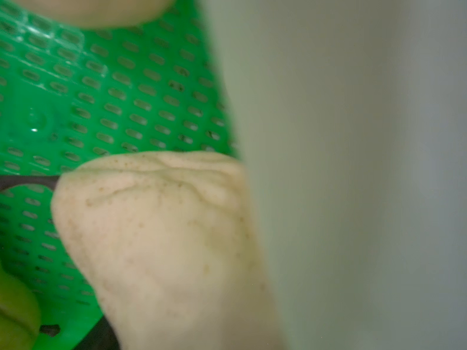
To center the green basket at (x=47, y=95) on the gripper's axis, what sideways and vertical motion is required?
left by 71 millimeters, up by 78 millimeters
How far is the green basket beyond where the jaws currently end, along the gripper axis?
about 28 millimeters
